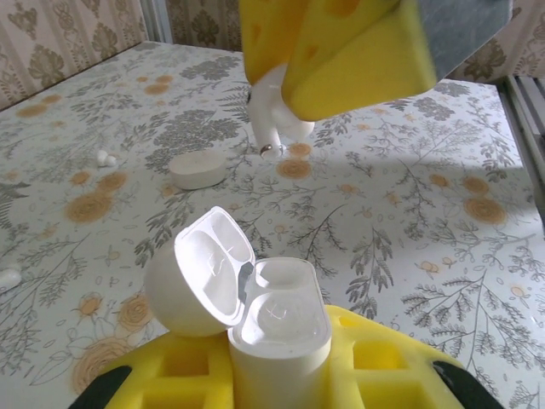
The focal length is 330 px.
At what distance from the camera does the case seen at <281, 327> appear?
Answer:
It's about 6.7 cm away.
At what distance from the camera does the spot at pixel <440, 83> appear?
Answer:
It's about 56.3 cm away.
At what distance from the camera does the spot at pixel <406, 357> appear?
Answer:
It's about 6.3 cm away.
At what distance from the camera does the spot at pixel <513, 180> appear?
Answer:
It's about 37.0 cm away.
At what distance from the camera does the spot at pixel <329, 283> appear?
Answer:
It's about 26.9 cm away.
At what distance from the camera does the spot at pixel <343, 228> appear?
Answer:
It's about 31.4 cm away.
